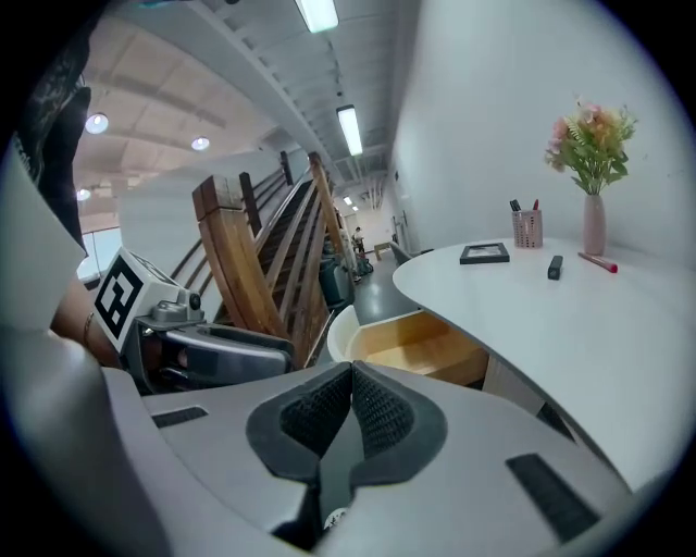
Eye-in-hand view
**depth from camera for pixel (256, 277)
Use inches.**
27.9 inches

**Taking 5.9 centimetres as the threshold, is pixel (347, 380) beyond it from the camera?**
yes

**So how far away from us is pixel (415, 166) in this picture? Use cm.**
170.9 centimetres

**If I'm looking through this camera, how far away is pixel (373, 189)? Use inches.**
163.3 inches

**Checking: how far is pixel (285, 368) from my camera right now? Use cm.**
13.0 centimetres

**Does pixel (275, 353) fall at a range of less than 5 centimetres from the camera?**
no

